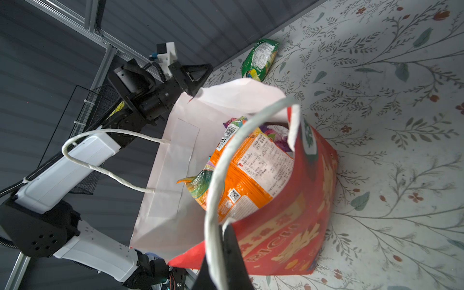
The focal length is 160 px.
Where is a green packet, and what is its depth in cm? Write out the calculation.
Pixel: (258, 61)
Endpoints: (249, 54), (271, 65)
Span in the image = √((271 - 249)² + (65 - 54)²) = 25 px
Physical span ≈ 7.5 cm
Distance = focal length · physical span / span in the image = 160 · 7.5 / 25 = 48.0 cm
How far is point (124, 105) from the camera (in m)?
0.351
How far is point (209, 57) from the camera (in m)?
0.720
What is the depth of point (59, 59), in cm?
61.3
